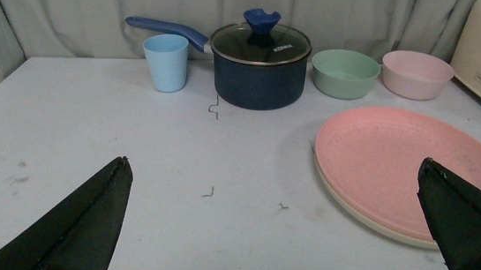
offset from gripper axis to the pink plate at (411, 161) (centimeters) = right 23 and down 25
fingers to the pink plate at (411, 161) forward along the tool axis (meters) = 0.28
